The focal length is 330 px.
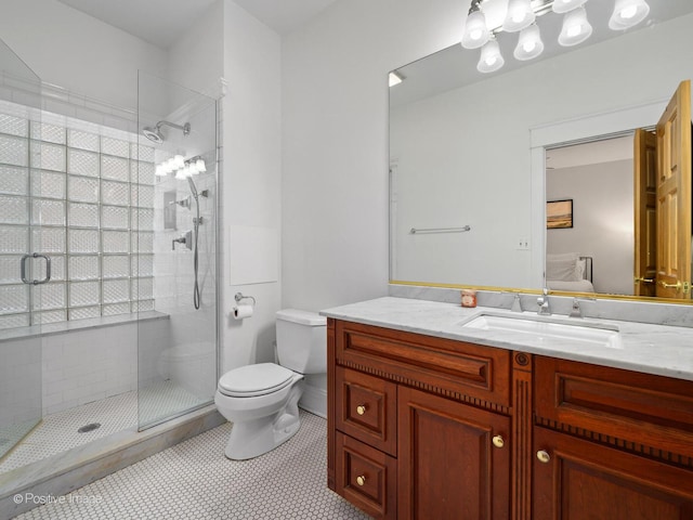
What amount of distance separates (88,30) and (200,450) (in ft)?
9.97

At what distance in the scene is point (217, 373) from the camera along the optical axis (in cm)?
226

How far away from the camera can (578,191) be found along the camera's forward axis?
1384 millimetres

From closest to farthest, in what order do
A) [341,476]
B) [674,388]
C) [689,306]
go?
1. [674,388]
2. [689,306]
3. [341,476]

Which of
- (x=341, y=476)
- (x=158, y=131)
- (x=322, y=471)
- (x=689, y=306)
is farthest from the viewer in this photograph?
(x=158, y=131)

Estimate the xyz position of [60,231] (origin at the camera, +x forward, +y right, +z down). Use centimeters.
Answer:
(235, -203, -20)

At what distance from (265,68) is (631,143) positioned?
2318 millimetres

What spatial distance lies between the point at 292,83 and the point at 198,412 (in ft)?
7.96

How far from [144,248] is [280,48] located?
1.88 metres

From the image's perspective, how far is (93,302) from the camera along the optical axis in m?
2.50

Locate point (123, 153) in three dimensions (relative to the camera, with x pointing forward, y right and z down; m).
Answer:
(2.64, -1.78, -0.85)

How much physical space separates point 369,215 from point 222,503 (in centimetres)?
168

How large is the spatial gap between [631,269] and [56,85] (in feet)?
11.6

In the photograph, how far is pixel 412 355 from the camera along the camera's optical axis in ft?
3.96

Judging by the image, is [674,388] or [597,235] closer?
[674,388]

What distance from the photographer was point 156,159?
2.20m

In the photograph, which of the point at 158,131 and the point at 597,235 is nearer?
the point at 597,235

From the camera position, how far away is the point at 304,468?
1.78 metres

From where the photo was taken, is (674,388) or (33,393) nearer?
(674,388)

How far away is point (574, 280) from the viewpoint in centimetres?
142

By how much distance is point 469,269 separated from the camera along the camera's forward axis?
5.55 feet

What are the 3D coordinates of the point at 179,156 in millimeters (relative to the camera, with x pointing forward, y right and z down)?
(2213, -1119, -691)

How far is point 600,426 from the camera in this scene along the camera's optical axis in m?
0.86
